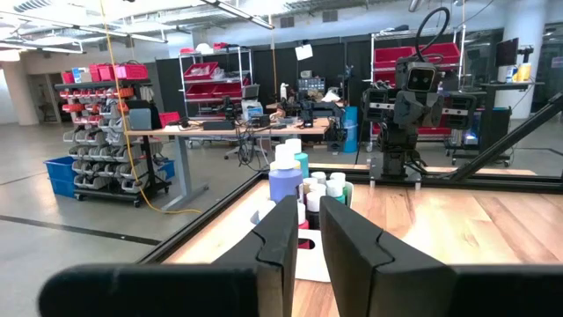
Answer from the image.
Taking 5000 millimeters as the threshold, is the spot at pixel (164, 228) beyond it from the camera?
nope
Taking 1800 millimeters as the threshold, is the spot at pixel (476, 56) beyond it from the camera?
yep
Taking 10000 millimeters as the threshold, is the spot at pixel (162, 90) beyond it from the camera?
nope
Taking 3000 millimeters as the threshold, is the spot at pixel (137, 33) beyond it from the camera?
yep
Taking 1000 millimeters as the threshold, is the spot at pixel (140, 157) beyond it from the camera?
yep
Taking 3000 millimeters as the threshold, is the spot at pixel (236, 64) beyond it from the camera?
yep
